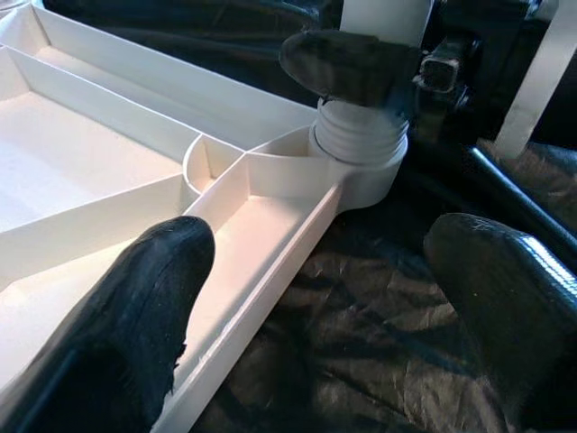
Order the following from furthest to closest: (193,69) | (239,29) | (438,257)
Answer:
(239,29) → (193,69) → (438,257)

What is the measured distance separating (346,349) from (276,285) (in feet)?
0.113

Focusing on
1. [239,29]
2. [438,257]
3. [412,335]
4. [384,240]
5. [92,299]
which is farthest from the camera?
[239,29]

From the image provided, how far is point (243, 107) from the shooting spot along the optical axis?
0.206 m

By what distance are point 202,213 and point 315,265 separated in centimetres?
5.1

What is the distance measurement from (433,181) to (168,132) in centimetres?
13.8

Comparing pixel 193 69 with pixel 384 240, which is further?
pixel 193 69

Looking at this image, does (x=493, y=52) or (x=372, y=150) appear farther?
(x=372, y=150)

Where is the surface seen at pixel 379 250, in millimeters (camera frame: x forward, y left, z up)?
(157, -38, -14)

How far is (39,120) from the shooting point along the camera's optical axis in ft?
0.710

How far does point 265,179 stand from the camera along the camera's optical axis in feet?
0.542

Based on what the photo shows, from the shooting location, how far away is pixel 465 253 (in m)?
0.081

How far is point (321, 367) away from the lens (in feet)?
0.417

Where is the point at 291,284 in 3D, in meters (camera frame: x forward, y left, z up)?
(0.147, -0.001, -0.027)

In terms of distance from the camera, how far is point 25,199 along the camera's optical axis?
0.576ft

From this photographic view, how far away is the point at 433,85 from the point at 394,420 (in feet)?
0.350

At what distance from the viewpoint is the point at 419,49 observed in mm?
113

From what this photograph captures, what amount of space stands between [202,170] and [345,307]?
9.2cm

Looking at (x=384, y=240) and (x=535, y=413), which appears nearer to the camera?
(x=535, y=413)

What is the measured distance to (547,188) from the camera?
179 mm

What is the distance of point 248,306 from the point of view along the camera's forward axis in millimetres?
112

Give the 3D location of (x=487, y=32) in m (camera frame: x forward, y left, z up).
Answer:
(0.105, -0.058, 0.054)

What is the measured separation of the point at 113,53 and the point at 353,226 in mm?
198
